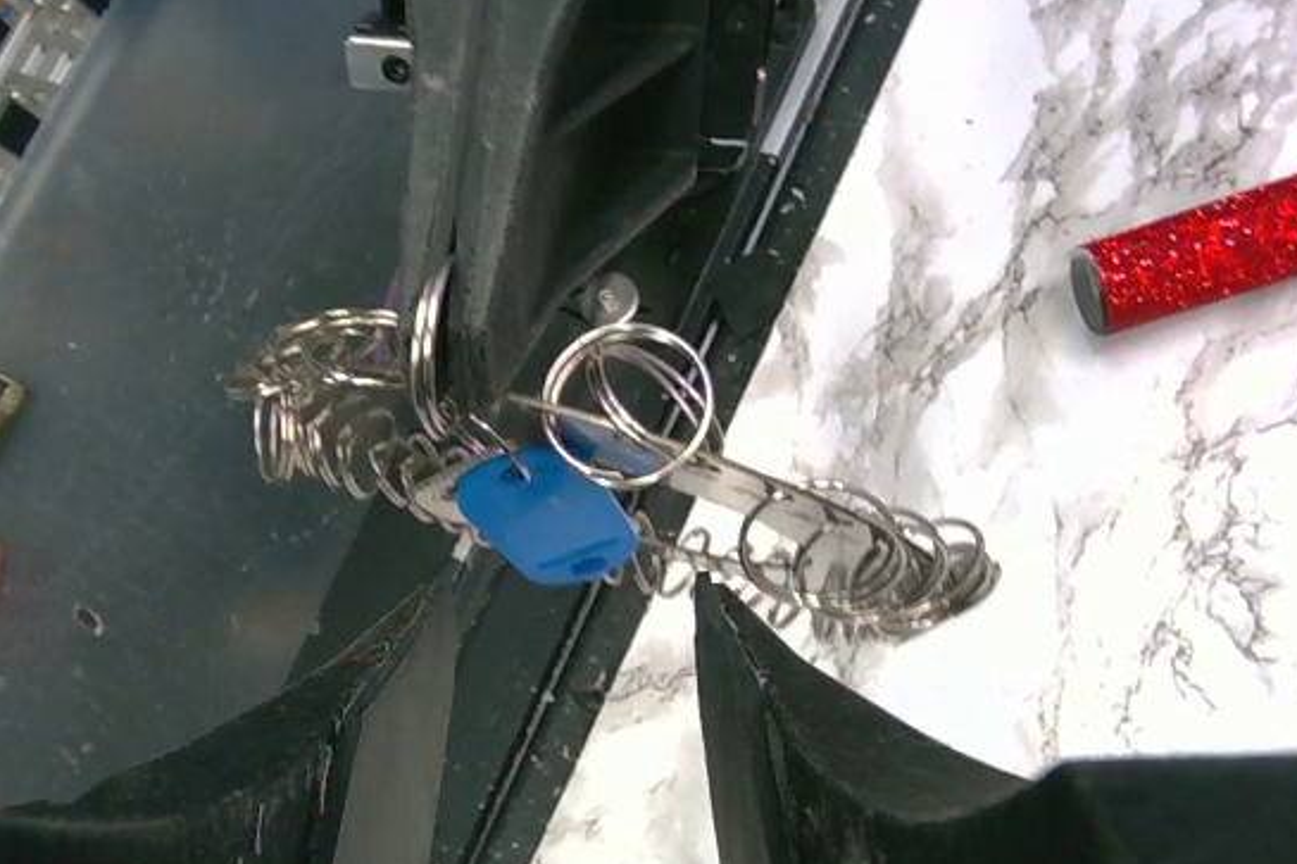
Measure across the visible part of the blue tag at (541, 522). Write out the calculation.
True size: about 1.5 cm
Endpoints: (507, 557), (585, 479)
Size in the image = sqrt((585 - 507)^2 + (557 - 479)^2) = 110 px
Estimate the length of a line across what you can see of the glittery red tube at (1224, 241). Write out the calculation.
True size: about 3.7 cm
Endpoints: (1212, 203), (1241, 294)
Size in the image = sqrt((1241 - 1212)^2 + (294 - 203)^2) = 96 px
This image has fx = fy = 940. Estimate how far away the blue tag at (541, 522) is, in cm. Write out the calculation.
Distance = focal length * true size / size in the image = 940 * 1.5 / 110 = 12.8 cm
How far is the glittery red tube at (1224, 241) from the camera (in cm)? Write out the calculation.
Distance = focal length * true size / size in the image = 940 * 3.7 / 96 = 36.2 cm
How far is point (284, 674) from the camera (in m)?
0.465
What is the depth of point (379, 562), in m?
0.466
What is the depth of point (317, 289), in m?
0.525
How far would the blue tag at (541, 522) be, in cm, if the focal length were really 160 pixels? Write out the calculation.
Distance = focal length * true size / size in the image = 160 * 1.5 / 110 = 2.2 cm
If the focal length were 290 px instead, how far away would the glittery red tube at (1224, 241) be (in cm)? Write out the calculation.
Distance = focal length * true size / size in the image = 290 * 3.7 / 96 = 11.2 cm
